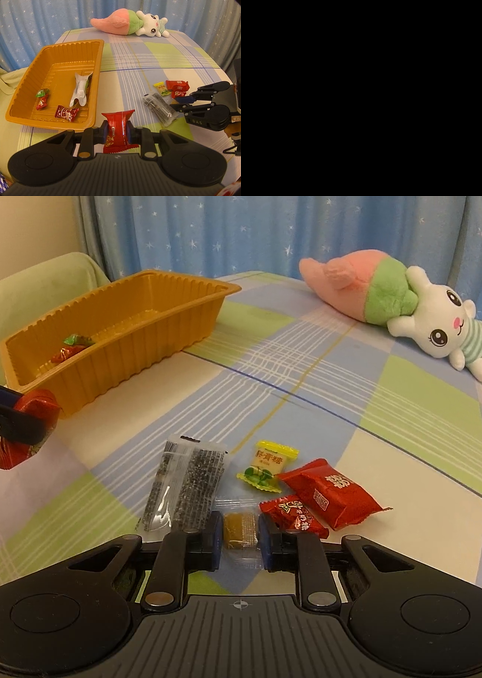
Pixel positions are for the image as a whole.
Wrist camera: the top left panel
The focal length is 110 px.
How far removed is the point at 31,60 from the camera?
0.740 meters

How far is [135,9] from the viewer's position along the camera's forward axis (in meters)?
0.523

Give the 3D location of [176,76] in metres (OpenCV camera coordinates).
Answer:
(0.187, -0.059, 0.317)

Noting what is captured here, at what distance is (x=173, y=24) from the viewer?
1.994 feet

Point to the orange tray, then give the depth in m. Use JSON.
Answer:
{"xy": [22, 93], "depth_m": 0.205}

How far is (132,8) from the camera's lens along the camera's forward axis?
0.513 metres

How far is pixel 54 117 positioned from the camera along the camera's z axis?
8.51 inches

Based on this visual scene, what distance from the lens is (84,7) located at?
51.1cm

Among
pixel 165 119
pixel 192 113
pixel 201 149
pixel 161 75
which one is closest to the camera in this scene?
pixel 201 149

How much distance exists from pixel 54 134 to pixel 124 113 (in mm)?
165

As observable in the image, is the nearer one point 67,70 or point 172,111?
point 172,111

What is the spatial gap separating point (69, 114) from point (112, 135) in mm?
122

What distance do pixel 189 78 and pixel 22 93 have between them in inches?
19.32

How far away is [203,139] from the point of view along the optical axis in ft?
0.633

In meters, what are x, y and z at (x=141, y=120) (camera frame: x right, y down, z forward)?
(0.050, 0.053, 0.232)

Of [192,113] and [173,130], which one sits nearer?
[192,113]

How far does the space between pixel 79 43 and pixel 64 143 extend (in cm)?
31.3

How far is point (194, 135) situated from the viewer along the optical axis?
0.203m
